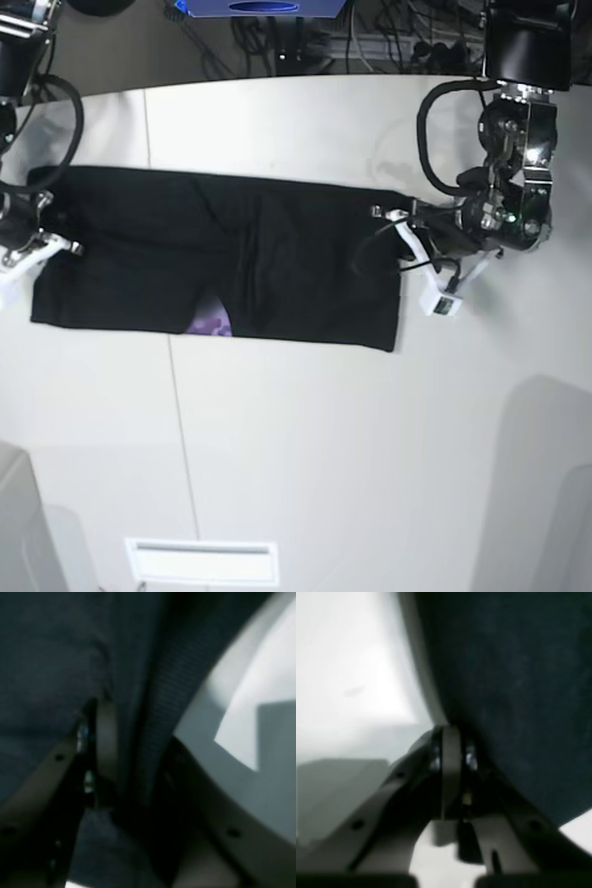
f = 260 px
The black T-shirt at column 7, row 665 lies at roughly 5.6 inches from the camera.
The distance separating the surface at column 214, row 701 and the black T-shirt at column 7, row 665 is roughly 4.6 inches.
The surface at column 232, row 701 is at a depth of 4.4 inches.
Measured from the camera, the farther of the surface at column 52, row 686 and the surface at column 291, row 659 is the surface at column 52, row 686.
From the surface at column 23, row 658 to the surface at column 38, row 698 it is 0.9 inches.
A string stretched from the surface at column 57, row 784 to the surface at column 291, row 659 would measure 3.7 inches.
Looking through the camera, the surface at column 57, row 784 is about 2.7 inches away.
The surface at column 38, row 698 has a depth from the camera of 5.5 inches.
